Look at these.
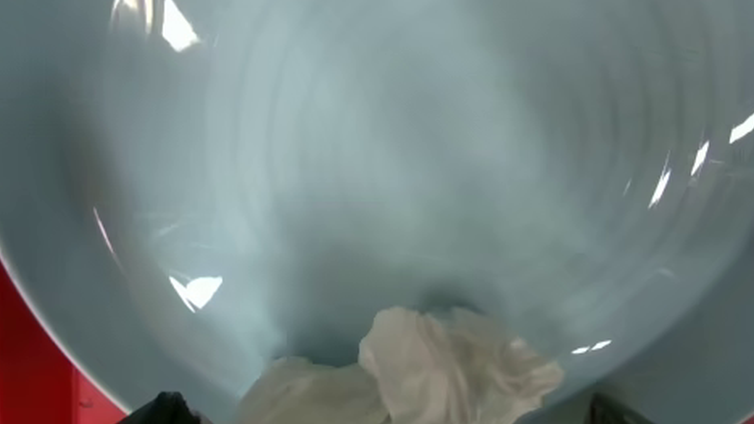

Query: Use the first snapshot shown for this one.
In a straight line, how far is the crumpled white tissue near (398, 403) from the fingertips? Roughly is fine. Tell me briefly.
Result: The distance separating the crumpled white tissue near (398, 403) from the fingertips is 10 mm.
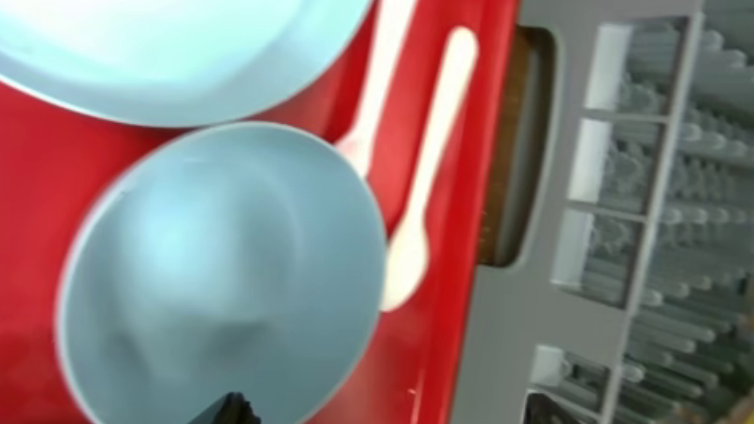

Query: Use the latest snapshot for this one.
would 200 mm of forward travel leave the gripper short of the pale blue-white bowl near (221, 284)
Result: no
